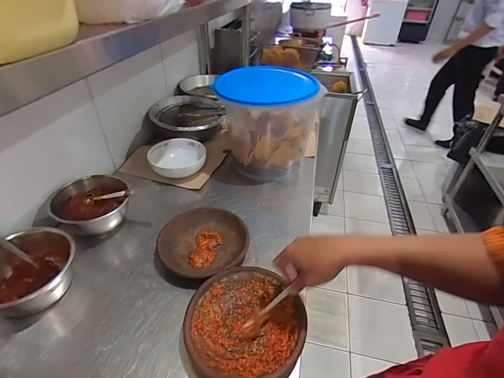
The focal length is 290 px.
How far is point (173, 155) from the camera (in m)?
0.845
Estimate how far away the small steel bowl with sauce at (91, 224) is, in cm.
67.7
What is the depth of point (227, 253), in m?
0.621
